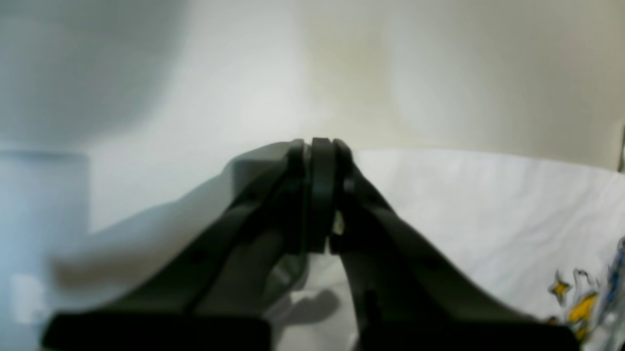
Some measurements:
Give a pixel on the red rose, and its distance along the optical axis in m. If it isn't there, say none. none
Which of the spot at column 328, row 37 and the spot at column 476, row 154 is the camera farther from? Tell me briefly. The spot at column 476, row 154 lies farther out.
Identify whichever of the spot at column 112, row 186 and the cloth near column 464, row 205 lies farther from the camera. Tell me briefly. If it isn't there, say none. The cloth near column 464, row 205 is the more distant one.
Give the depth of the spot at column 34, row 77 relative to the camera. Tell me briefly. Estimated at 0.078m.
